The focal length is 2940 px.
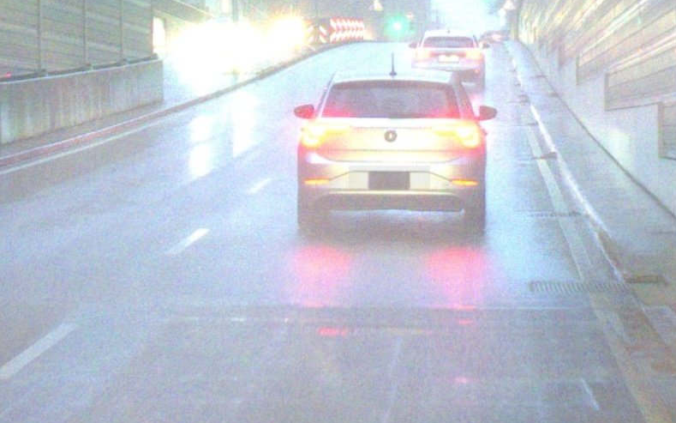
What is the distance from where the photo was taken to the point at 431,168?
25.2 metres

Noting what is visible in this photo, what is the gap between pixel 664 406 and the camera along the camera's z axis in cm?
1362

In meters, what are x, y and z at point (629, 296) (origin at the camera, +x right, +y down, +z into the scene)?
(1.96, 0.56, 19.71)

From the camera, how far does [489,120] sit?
2528 centimetres

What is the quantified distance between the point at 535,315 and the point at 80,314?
2.83 m

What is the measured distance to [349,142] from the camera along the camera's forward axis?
83.0 ft

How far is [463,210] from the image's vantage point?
25.3 metres

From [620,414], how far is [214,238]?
40.5 feet

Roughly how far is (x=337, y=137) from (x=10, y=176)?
9.78 metres

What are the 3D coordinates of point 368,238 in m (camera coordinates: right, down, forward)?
(0.27, 0.23, 25.21)

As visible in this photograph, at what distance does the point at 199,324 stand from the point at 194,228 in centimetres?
823

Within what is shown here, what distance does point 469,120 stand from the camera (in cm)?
2533

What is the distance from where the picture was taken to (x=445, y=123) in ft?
82.7

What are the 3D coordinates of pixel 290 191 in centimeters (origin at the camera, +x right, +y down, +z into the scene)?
(-40, -17, 2525)

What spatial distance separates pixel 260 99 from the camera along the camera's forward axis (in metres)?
25.2

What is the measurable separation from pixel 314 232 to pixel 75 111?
767 inches

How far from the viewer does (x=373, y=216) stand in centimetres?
2538
